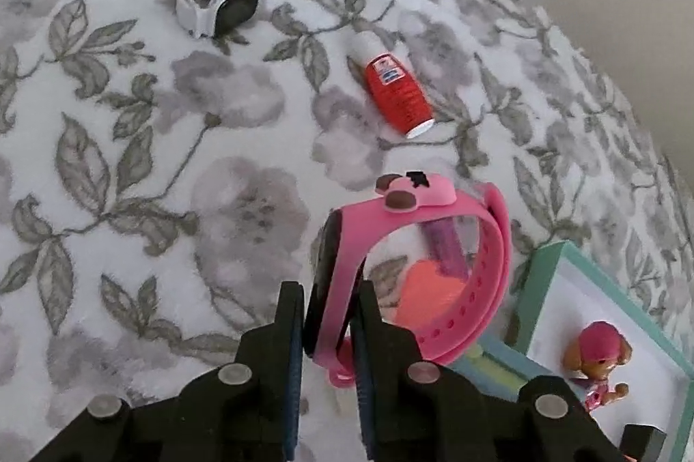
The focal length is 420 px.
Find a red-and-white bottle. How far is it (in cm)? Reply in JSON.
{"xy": [397, 95], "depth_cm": 24.9}
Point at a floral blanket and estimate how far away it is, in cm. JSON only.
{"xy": [44, 200], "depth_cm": 17.7}
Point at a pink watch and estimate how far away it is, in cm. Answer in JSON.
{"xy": [419, 196], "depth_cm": 9.5}
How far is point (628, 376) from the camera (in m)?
0.262
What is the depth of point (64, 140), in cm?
19.0
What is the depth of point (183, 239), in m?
0.197
